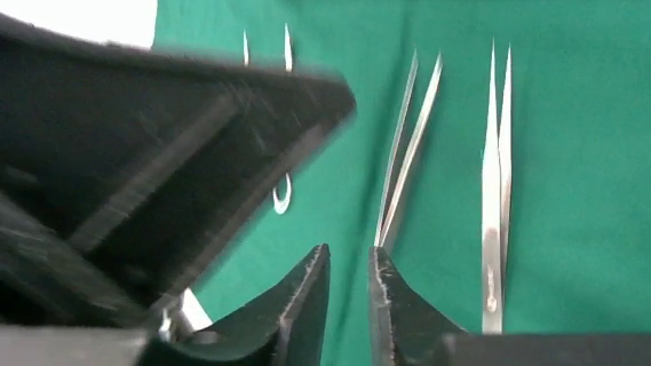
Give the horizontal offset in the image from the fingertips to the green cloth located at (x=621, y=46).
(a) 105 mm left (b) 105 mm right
b
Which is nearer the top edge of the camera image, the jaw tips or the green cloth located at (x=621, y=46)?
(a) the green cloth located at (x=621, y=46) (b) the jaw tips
a
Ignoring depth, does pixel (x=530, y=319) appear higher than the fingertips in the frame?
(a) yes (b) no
b
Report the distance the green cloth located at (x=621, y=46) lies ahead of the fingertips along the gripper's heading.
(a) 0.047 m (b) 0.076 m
b
